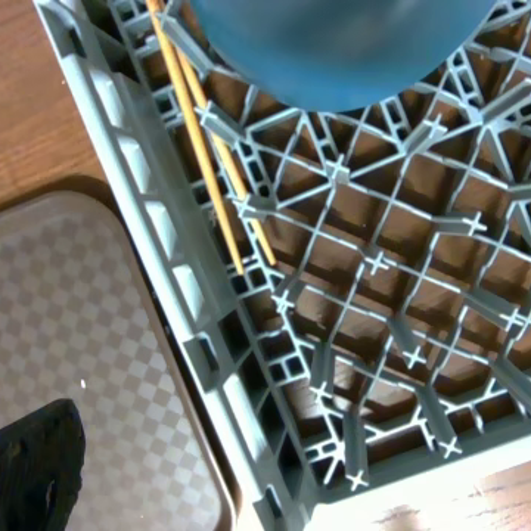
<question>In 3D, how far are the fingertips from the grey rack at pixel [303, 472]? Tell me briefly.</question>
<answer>About 25.8 cm.</answer>
